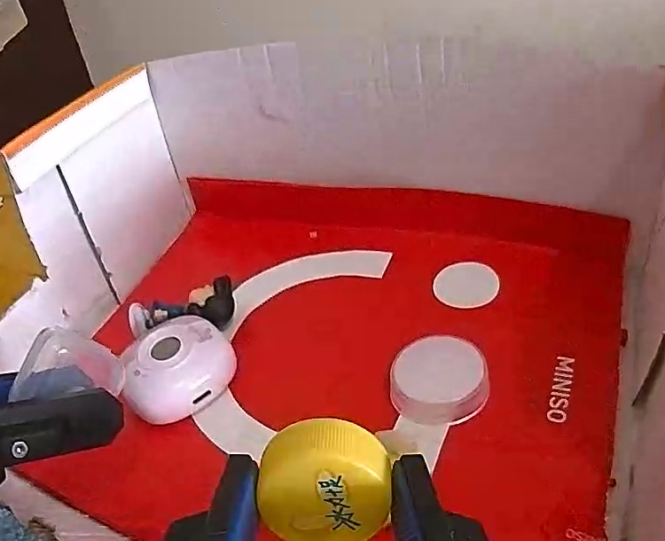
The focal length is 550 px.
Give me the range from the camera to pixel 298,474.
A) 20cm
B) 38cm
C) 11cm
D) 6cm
C
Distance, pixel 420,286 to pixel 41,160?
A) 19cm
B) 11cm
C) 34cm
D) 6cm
A
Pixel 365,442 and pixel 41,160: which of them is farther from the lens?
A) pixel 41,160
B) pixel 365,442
A
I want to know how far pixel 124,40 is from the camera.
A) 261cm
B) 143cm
B
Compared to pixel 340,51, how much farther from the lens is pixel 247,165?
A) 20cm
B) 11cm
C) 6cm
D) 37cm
C
